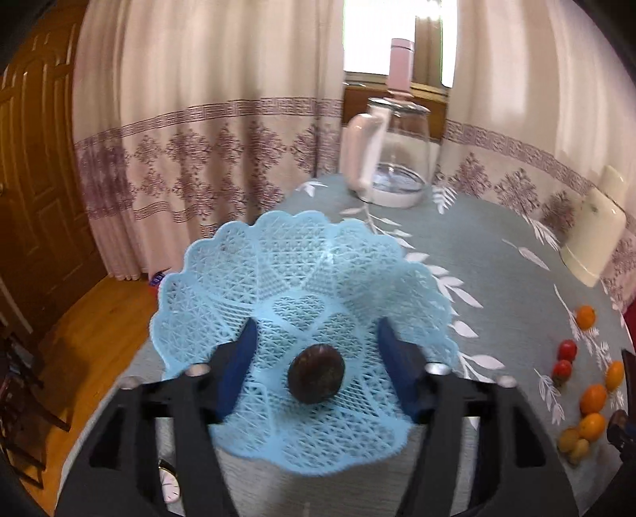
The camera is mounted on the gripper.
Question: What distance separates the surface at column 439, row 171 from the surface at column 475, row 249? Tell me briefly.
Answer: About 27.8 cm.

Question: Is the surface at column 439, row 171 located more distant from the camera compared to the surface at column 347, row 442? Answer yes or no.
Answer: yes

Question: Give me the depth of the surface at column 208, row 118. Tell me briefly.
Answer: Estimated at 58.1 cm.

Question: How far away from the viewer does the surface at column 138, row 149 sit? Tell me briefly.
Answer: Somewhere near 77.0 cm.

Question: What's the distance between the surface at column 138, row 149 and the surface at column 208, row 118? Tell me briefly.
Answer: About 48.9 cm apart.

